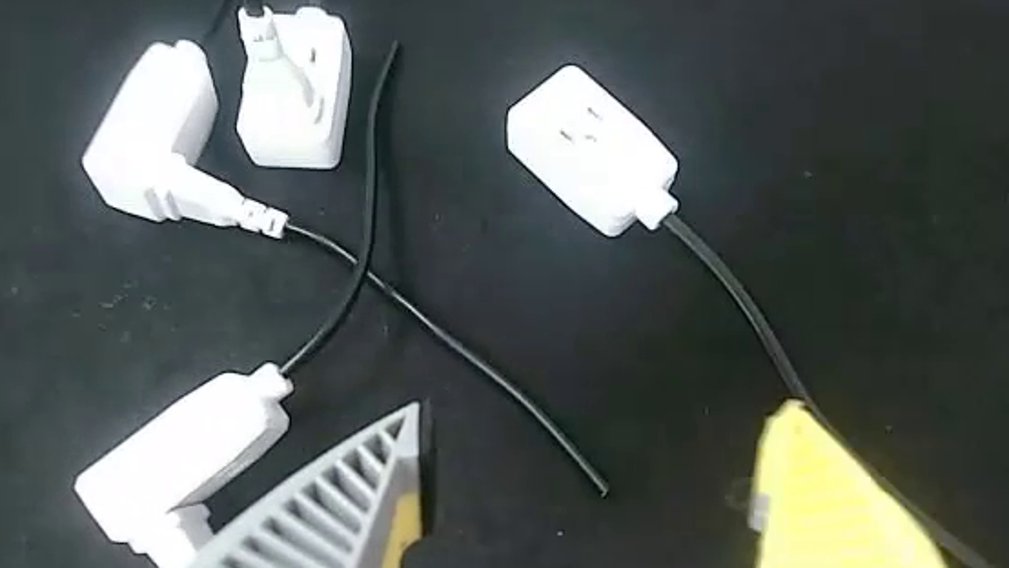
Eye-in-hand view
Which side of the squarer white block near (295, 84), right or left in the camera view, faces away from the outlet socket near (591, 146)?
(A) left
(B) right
(A)
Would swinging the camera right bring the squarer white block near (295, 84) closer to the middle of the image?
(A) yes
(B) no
(B)
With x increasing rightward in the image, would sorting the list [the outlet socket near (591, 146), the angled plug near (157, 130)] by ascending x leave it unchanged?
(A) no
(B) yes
(A)
